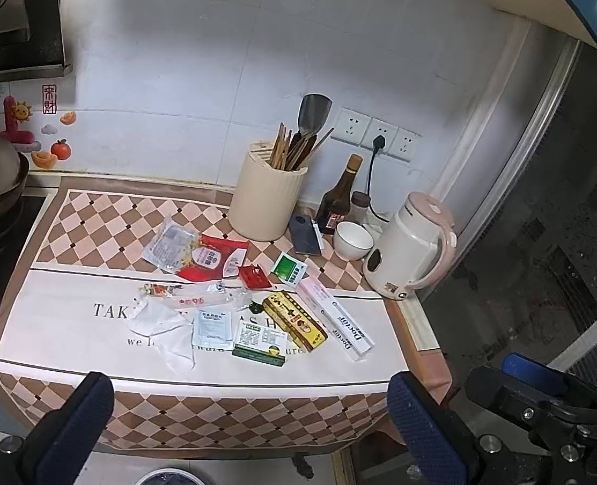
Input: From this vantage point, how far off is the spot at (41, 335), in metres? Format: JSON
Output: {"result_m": 0.446}
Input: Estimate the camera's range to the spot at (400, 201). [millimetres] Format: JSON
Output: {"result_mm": 1079}
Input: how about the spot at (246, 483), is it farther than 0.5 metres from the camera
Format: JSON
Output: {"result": true}
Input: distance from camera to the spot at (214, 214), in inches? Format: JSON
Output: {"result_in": 34.4}
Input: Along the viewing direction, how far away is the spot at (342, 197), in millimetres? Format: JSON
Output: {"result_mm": 920}
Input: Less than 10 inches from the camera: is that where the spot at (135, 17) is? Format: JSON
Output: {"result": false}
